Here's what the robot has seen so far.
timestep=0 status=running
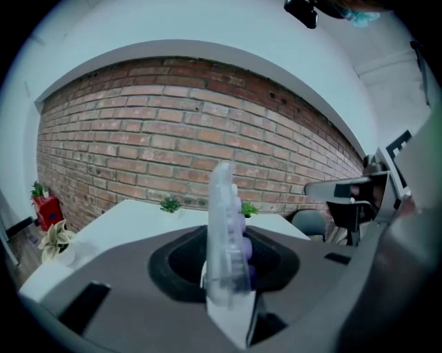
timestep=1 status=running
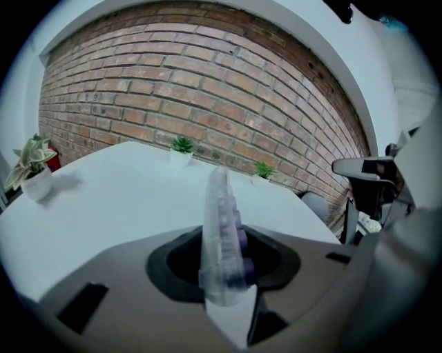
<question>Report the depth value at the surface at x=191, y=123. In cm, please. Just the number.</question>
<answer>34.0</answer>
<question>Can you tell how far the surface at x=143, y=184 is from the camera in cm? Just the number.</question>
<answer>18.5</answer>
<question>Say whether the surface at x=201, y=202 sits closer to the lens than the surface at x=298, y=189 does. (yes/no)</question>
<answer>yes</answer>
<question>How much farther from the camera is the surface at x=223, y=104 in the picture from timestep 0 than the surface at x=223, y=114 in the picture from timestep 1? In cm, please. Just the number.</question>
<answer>5.4</answer>
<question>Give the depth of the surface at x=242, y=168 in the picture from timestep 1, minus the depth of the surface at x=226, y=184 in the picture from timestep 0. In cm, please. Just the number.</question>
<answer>33.1</answer>
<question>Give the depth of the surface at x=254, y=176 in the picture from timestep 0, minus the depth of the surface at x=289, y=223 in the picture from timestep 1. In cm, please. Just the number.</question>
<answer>22.7</answer>
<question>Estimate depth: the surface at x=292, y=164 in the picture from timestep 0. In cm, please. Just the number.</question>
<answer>49.7</answer>
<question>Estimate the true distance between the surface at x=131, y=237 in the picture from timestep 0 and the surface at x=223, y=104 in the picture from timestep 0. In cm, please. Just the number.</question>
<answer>57.0</answer>
